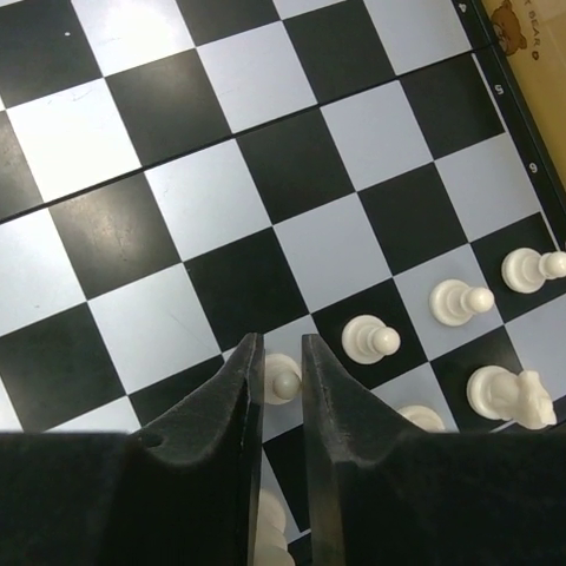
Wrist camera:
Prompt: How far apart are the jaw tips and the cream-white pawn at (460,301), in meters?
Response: 0.062 m

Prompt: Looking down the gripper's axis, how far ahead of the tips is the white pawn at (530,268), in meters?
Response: 0.034 m

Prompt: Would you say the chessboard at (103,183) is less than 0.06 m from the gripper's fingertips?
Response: No

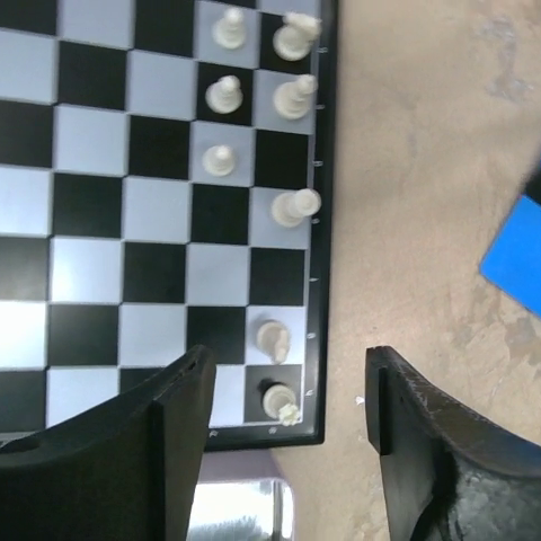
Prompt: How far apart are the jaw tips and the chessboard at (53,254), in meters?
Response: 0.149 m

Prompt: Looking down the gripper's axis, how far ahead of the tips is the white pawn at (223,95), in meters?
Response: 0.144 m

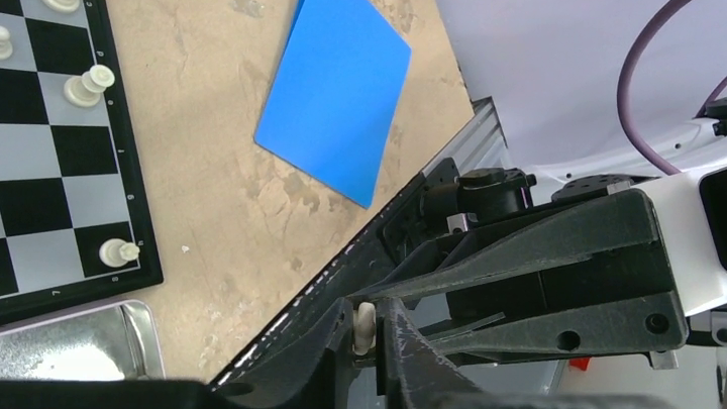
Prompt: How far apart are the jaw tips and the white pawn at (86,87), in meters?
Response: 0.231 m

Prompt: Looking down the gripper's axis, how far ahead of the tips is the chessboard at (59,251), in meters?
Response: 0.084 m

